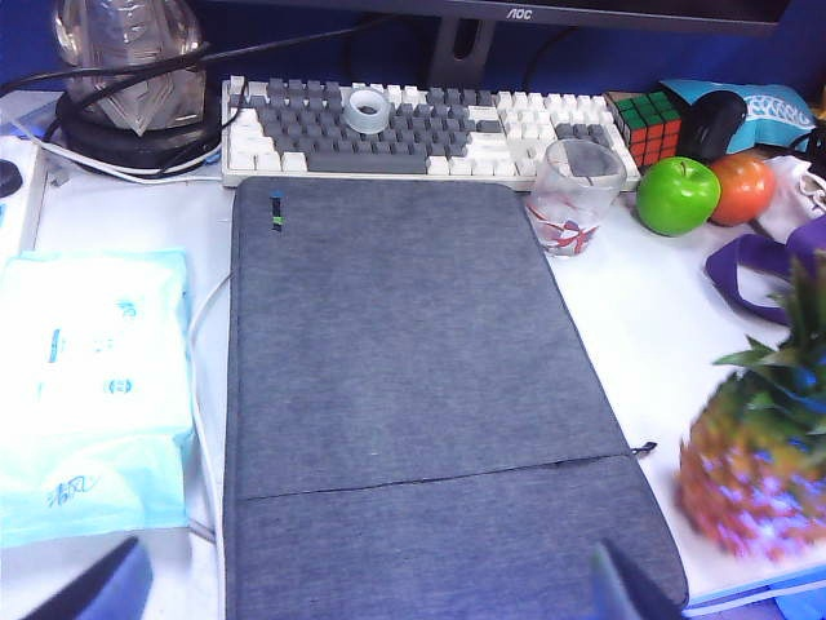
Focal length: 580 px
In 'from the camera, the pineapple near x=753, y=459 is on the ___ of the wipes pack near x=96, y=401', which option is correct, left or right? Right
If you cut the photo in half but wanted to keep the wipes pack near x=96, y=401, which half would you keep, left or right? Left
